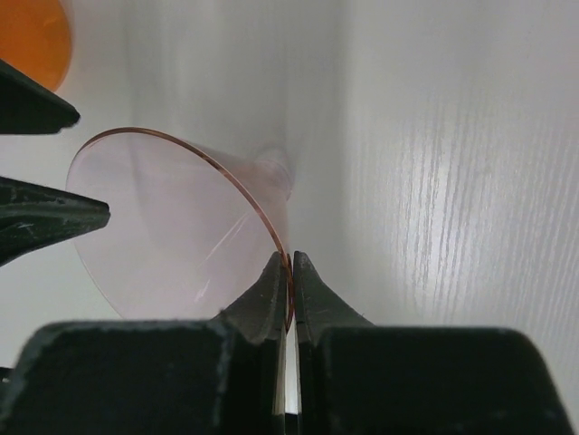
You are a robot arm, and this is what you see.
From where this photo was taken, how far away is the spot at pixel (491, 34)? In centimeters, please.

18.5 cm

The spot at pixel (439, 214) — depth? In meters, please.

0.212 m

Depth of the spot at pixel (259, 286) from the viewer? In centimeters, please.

10.3 cm

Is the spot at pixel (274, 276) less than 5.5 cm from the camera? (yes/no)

No

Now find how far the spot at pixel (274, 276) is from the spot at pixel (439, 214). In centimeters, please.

13.9 cm

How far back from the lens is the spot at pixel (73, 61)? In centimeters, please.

23.8 cm

